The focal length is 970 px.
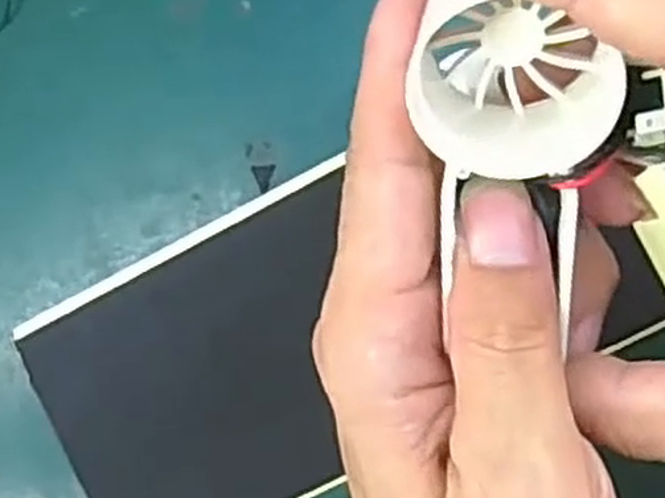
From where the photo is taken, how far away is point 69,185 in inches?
14.66

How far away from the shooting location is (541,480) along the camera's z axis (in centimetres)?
19.2

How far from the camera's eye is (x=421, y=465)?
20.6 centimetres

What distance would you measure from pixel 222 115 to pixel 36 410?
0.14m

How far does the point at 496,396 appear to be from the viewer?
0.20 metres

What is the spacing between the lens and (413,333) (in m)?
0.21

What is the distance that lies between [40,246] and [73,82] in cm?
6.6

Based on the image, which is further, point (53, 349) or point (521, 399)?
point (53, 349)

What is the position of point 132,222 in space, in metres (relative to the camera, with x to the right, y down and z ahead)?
(-0.077, -0.010, 0.371)

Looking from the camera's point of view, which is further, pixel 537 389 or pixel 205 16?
pixel 205 16

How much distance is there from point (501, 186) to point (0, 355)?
0.817ft

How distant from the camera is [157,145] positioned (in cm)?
36.8

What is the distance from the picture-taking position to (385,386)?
0.21 meters

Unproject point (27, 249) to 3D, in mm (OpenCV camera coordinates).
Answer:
(-121, 0, 377)

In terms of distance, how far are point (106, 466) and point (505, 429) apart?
0.22 meters

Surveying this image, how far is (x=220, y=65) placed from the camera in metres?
0.36

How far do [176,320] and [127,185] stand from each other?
0.06 metres

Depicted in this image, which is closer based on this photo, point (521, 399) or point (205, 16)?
point (521, 399)

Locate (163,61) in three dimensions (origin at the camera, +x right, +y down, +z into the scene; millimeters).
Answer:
(-64, -71, 364)

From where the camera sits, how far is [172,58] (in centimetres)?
36.4

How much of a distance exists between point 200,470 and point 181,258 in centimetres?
8.1
